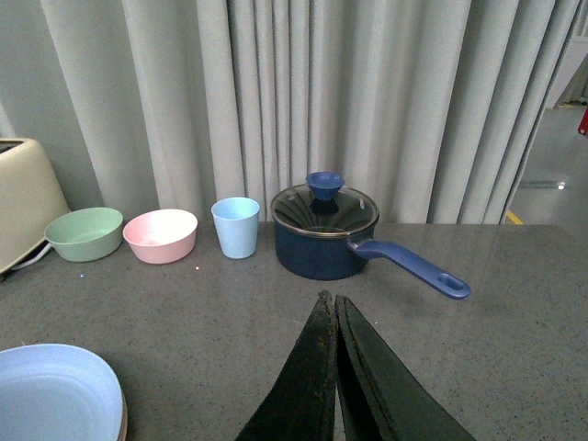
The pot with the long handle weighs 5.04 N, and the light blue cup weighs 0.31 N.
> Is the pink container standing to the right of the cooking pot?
No, it's to the left.
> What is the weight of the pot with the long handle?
The pot with the long handle weighs 5.04 N.
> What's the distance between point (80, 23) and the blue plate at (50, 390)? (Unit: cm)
49.9 cm
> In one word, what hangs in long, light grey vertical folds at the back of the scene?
Curtains
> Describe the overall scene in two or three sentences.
A grey speckled tabletop holds a row of small pastel containers, a dark blue pot with a lid and a pale plate in the near left corner. A cream-coloured appliance sits at the left edge, and light grey curtains hang behind the table. The dark, pointed jaws of a gripper reach in from the bottom of the view.
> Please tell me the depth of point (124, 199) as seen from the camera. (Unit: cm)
69.8 cm
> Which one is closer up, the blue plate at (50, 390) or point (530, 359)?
the blue plate at (50, 390)
